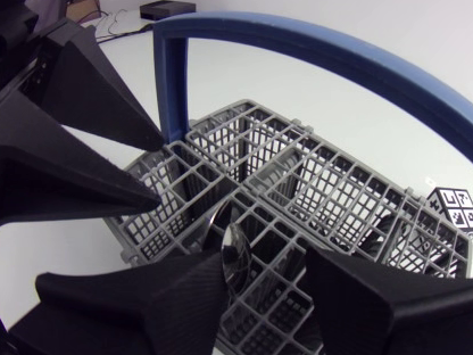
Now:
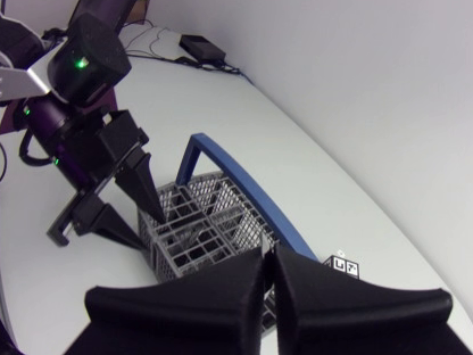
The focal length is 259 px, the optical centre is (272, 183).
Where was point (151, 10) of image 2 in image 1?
[103, 4]
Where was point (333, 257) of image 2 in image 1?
[438, 190]
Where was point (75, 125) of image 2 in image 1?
moved
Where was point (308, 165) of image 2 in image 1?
[343, 84]
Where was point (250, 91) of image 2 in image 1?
hidden
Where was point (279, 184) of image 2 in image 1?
[319, 115]
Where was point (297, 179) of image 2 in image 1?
[337, 102]
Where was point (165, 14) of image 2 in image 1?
[119, 1]
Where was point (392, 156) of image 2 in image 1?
[437, 49]
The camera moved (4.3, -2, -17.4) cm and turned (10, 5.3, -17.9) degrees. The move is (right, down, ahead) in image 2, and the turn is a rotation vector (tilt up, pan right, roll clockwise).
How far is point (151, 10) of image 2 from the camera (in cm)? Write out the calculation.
Same point in image 1: (103, 4)
Lens distortion: too large to triangulate
Depth ≈ 153.3 cm
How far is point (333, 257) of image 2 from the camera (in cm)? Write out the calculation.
Same point in image 1: (438, 190)
Lens distortion: too large to triangulate
Depth ≈ 43.4 cm
